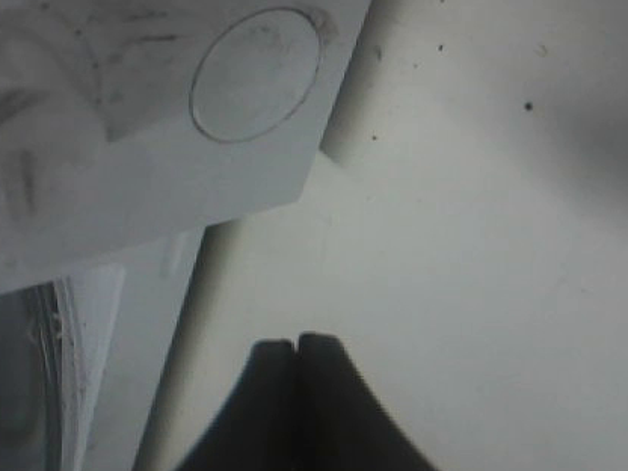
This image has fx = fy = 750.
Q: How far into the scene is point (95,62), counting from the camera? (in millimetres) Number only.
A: 138
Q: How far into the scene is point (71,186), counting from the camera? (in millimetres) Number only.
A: 135
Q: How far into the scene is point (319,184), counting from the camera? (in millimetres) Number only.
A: 233
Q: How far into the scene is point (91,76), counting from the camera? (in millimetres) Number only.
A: 139
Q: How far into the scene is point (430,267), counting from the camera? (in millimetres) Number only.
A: 205
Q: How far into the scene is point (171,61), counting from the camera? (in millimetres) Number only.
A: 151
